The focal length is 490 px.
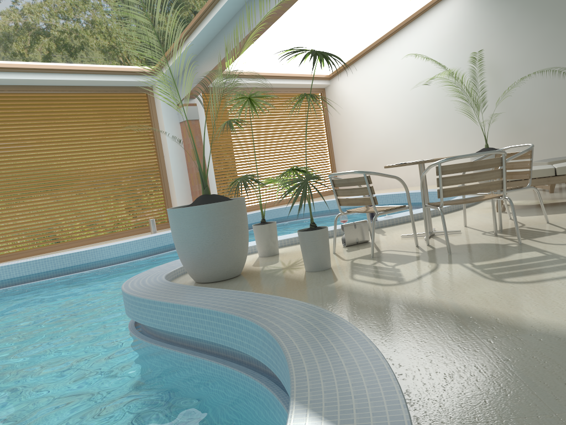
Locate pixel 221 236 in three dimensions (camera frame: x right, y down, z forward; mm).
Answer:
(-482, 185, 3870)

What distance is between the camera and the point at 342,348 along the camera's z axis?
193 cm

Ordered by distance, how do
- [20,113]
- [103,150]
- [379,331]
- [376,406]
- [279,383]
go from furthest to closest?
[103,150]
[20,113]
[279,383]
[379,331]
[376,406]

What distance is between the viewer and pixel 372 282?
3230mm

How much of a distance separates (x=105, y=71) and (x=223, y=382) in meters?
8.20

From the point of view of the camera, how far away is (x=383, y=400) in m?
1.46

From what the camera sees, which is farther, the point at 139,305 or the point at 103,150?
the point at 103,150

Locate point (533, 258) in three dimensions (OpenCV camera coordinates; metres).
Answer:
(1.65, 0.30, 3.23)

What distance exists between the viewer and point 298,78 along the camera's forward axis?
1276 centimetres

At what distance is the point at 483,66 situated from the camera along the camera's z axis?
10466 millimetres

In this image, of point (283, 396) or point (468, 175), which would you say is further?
point (468, 175)

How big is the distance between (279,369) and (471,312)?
96 cm

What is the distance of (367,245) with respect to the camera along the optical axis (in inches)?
184

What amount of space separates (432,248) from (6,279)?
244 inches

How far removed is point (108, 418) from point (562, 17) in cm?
1031

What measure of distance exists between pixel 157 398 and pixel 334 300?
1.12 meters

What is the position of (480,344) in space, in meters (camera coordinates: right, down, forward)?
(0.79, 0.53, 1.97)

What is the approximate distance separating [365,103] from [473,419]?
39.7 feet

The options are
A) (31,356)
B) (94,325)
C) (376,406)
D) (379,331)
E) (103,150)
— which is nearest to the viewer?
(376,406)

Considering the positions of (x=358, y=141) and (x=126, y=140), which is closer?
(x=126, y=140)

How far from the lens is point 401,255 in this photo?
13.1ft

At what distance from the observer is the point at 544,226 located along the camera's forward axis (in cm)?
430

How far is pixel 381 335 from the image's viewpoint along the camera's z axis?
2.24m
